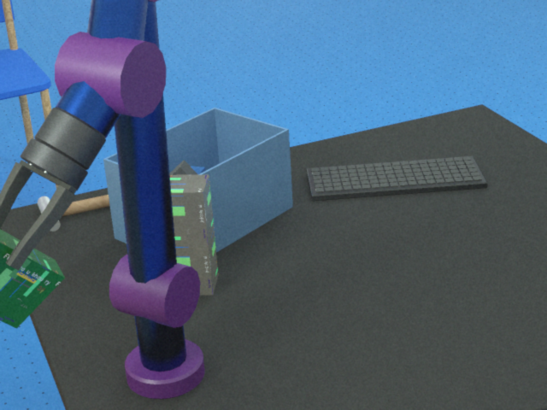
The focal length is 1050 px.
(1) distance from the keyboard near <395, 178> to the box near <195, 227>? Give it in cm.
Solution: 55
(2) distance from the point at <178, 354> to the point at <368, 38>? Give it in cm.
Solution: 364
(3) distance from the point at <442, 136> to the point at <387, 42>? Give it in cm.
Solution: 266
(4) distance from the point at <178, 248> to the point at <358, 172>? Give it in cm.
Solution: 55
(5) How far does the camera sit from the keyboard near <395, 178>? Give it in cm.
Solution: 216
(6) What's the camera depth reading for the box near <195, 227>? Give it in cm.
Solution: 177
